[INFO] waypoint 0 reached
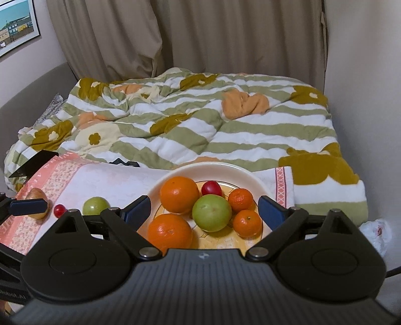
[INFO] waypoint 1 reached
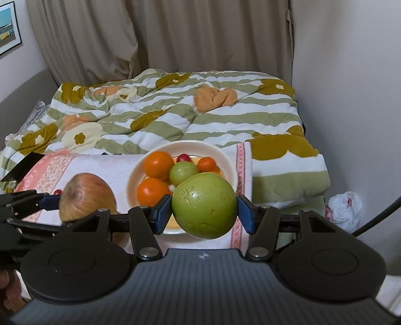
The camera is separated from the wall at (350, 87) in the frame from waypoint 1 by 0.50 metres.
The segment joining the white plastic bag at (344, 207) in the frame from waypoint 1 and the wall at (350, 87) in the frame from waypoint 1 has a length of 0.44 metres.
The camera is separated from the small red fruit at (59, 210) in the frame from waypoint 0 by 0.29 metres.
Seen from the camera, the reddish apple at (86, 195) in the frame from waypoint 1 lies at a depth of 0.15 metres.
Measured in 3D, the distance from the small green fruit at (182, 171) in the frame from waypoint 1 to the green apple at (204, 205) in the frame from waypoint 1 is 0.19 metres.
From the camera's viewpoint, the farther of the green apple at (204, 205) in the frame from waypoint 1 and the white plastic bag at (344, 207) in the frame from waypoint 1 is the white plastic bag.
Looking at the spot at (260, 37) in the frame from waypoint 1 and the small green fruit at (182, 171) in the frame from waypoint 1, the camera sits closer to the small green fruit at (182, 171) in the frame from waypoint 1.
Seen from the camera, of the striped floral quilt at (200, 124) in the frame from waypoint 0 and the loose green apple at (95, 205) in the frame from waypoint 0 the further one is the striped floral quilt.
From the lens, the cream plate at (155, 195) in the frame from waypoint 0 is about 0.29 metres away.
